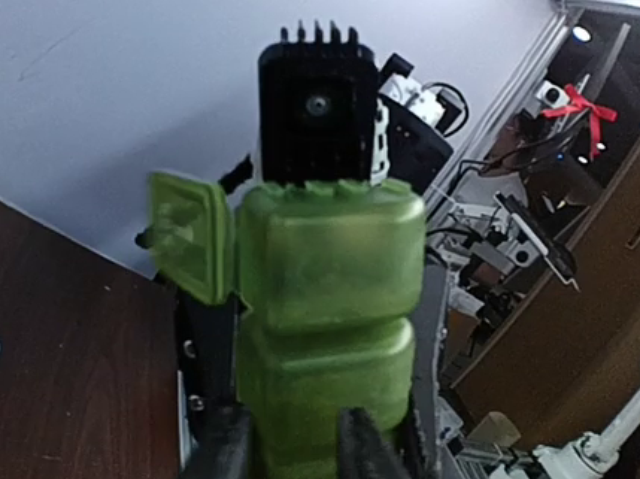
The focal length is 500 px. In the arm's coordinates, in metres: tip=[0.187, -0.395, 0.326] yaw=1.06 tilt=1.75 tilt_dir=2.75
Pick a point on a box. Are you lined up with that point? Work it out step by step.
Box: at (327, 306)
Where the gripper would land if lowered straight down: (293, 430)
Gap right in the picture ~ -0.010 m, after correcting for the viewing angle (in raw pixels, the point is right of the landing spot)
Gap up in the picture ~ 0.007 m
Picture right, in the arm's axes = (cos(yaw), sin(yaw)) = (cos(1.06), sin(1.06)) = (0.489, 0.872)
Picture up, in the arm's axes = (-sin(yaw), cos(yaw)) = (-0.872, 0.489)
Move = gap right * picture right + gap up * picture up = -0.010 * (0.489, 0.872) + 0.007 * (-0.872, 0.489) = (-0.011, -0.005) m
Target = tip + move = (0.187, -0.395) + (-0.011, -0.005) = (0.176, -0.400) m
Distance to move = sqrt((-0.011)**2 + (-0.005)**2) = 0.012 m
Lined up (within 0.02 m)? 0.012 < 0.02, so yes
